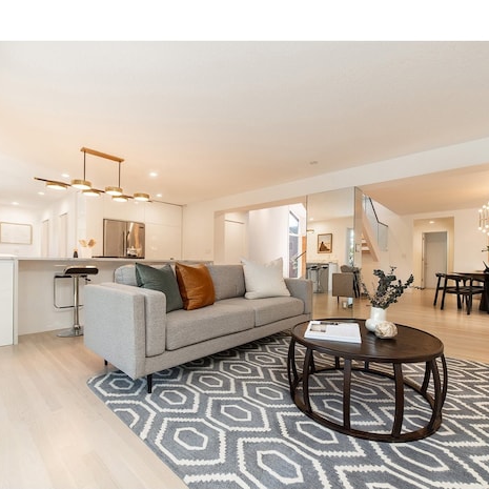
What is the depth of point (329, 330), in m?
1.77
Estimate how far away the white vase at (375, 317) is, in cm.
184.3
